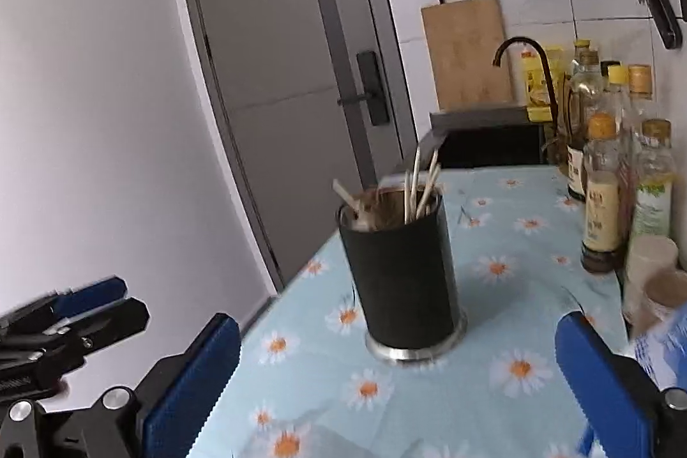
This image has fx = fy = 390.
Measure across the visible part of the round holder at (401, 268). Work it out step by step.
Real span ≈ 9.8 cm
Opposite edges: (356, 288), (452, 270)
Span in pixels = √((452 - 356)² + (288 - 270)²) = 98 px
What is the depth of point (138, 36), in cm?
127.0
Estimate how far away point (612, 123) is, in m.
0.38
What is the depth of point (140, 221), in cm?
134.0
